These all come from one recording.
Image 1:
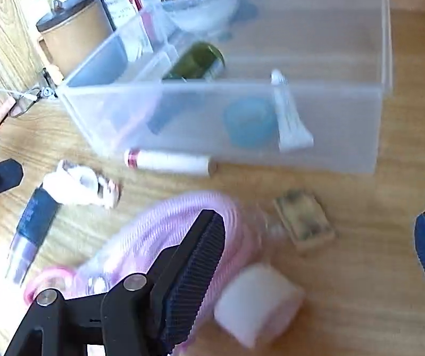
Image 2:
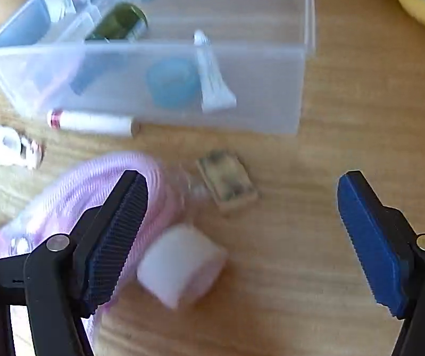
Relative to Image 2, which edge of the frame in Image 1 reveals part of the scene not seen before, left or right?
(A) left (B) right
A
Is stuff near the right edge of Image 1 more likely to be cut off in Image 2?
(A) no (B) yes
A
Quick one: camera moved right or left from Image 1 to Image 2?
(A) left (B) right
B
